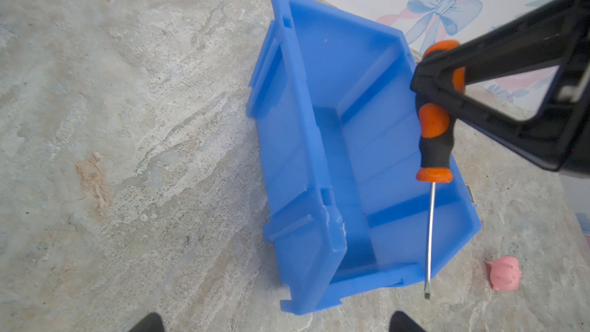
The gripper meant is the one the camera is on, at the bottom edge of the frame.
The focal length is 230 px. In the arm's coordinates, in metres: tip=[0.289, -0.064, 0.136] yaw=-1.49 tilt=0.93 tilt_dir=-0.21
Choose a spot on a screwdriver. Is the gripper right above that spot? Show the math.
Screwdriver: at (434, 146)
Spot straight below the gripper: (221, 311)
Offset right in the image ≈ 0.109 m
Offset up in the image ≈ 0.097 m
Image right, in the arm's axes = (cos(yaw), sin(yaw)) = (cos(-1.49), sin(-1.49)) = (0.081, -0.997)
Image up, in the arm's axes = (-sin(yaw), cos(yaw)) = (0.997, 0.081)
Move = offset right × image right + offset up × image up = 0.109 × (0.081, -0.997) + 0.097 × (0.997, 0.081) = (0.106, -0.101) m
Goal = tip + move = (0.289, -0.064) + (0.106, -0.101) = (0.395, -0.165) m
Length of the move = √(0.106² + (-0.101)²) = 0.146 m
Lined up (within 0.02 m)? 0.146 ≥ 0.02, so no
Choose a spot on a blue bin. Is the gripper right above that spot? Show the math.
Blue bin: at (295, 157)
Spot straight below the gripper: (221, 311)
Offset right in the image ≈ 0.035 m
Offset up in the image ≈ 0.105 m
Image right, in the arm's axes = (cos(yaw), sin(yaw)) = (cos(-1.49), sin(-1.49)) = (0.081, -0.997)
Image up, in the arm's axes = (-sin(yaw), cos(yaw)) = (0.997, 0.081)
Move = offset right × image right + offset up × image up = 0.035 × (0.081, -0.997) + 0.105 × (0.997, 0.081) = (0.108, -0.026) m
Goal = tip + move = (0.289, -0.064) + (0.108, -0.026) = (0.397, -0.090) m
Length of the move = √(0.108² + (-0.026)²) = 0.111 m
Lined up (within 0.02 m)? 0.111 ≥ 0.02, so no
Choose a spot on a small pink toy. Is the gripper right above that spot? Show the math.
Small pink toy: at (505, 272)
Spot straight below the gripper: (221, 311)
Offset right in the image ≈ 0.396 m
Offset up in the image ≈ 0.040 m
Image right, in the arm's axes = (cos(yaw), sin(yaw)) = (cos(-1.49), sin(-1.49)) = (0.081, -0.997)
Image up, in the arm's axes = (-sin(yaw), cos(yaw)) = (0.997, 0.081)
Move = offset right × image right + offset up × image up = 0.396 × (0.081, -0.997) + 0.040 × (0.997, 0.081) = (0.072, -0.392) m
Goal = tip + move = (0.289, -0.064) + (0.072, -0.392) = (0.361, -0.456) m
Length of the move = √(0.072² + (-0.392)²) = 0.399 m
Lined up (within 0.02 m)? 0.399 ≥ 0.02, so no
